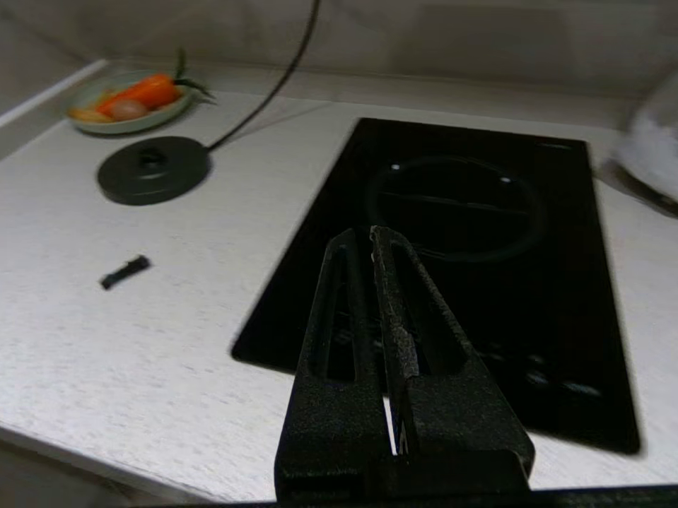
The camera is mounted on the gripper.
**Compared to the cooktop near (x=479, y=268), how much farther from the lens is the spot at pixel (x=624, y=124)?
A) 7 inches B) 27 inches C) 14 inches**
A

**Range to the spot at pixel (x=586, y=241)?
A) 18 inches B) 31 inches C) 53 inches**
A

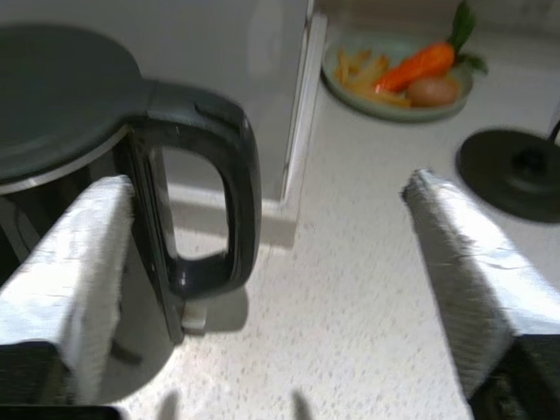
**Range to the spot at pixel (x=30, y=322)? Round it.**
3 inches

